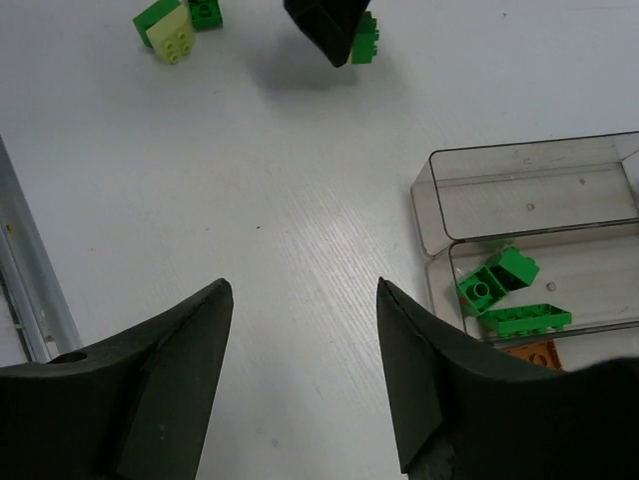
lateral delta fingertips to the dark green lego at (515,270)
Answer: 16.8 centimeters to the right.
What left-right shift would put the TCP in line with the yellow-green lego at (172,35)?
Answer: 13.9 centimeters to the left.
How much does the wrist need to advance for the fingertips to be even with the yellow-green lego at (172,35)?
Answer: 31.1 centimeters.
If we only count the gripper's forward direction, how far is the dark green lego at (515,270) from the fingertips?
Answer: 10.7 centimeters.
